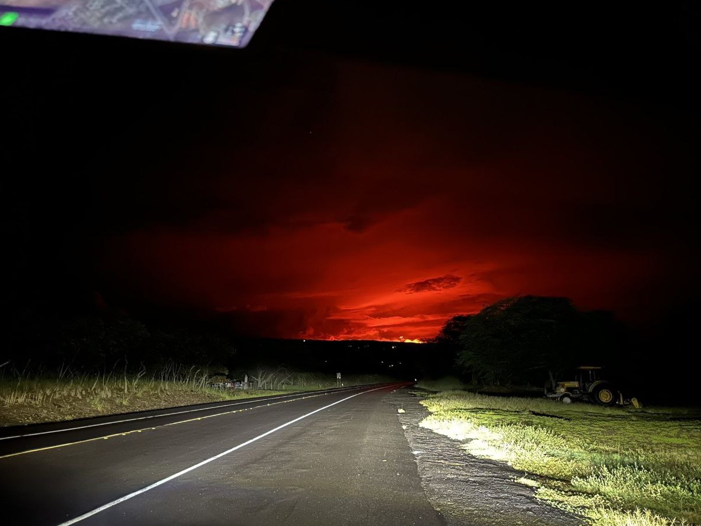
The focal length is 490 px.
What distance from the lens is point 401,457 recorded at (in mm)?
10644

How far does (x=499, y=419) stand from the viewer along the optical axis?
18.6 metres

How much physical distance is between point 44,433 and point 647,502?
15.2 m

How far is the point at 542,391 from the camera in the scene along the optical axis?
4399cm

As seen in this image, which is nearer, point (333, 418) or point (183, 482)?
point (183, 482)

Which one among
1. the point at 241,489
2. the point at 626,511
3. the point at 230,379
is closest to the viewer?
the point at 626,511

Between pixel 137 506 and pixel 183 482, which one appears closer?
pixel 137 506

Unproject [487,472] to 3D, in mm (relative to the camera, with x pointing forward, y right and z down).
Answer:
(8981, 2534, 3882)

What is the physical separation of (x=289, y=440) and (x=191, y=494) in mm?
6016

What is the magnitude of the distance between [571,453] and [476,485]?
12.5ft

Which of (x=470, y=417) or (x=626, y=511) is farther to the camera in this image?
(x=470, y=417)

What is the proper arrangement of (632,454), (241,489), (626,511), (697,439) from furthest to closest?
1. (697,439)
2. (632,454)
3. (241,489)
4. (626,511)

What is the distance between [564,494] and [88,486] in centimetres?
738

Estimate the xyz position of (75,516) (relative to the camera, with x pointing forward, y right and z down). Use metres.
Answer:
(6.23, -3.45, 3.21)

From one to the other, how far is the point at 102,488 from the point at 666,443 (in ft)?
45.8

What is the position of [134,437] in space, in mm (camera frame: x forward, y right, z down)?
(13352, -5828, 4743)

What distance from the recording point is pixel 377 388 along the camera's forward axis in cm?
5993

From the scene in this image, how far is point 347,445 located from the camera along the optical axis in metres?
12.4

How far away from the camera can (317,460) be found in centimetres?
1028

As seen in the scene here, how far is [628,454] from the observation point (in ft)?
36.8

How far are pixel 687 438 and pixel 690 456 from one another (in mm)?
4027

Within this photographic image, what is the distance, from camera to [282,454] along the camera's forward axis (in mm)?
10902

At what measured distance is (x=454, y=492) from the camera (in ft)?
24.8
